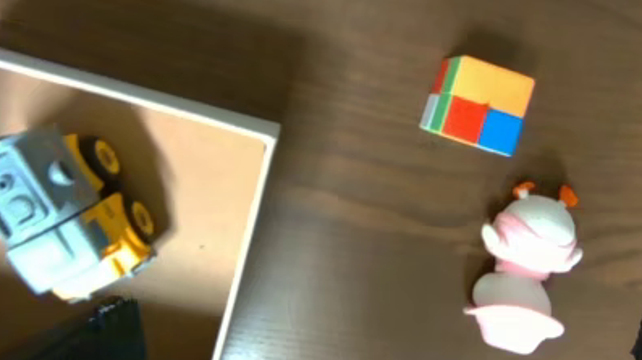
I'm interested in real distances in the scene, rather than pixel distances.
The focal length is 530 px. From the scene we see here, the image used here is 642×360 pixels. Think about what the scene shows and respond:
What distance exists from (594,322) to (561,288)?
41 mm

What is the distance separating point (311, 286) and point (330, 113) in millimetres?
121

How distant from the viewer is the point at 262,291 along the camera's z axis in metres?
0.373

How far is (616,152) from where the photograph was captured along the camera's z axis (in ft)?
1.210

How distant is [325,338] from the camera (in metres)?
0.381

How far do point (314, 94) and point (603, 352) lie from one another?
0.987ft

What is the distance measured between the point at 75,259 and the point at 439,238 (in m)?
0.227

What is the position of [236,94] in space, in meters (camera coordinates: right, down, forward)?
(-0.053, -0.057, 0.350)

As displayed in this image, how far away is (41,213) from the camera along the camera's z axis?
0.287 metres

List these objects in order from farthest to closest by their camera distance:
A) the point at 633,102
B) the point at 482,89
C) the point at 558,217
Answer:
the point at 633,102
the point at 558,217
the point at 482,89

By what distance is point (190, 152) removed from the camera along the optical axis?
355 millimetres

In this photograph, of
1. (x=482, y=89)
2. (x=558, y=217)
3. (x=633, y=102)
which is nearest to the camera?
(x=482, y=89)

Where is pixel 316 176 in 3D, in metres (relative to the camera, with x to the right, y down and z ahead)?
(-0.002, -0.003, 0.362)

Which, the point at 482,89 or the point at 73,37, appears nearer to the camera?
the point at 482,89

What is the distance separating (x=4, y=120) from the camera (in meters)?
0.346

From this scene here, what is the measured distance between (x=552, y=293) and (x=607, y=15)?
211 millimetres

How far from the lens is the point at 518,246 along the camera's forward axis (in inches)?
13.31

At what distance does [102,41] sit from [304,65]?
0.412 feet

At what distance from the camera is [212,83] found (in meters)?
0.348

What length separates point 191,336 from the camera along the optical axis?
37.4 centimetres

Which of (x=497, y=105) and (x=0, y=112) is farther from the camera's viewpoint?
(x=0, y=112)

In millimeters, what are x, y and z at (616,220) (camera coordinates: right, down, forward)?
(226, 31, 377)

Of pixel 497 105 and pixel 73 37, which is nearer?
pixel 497 105
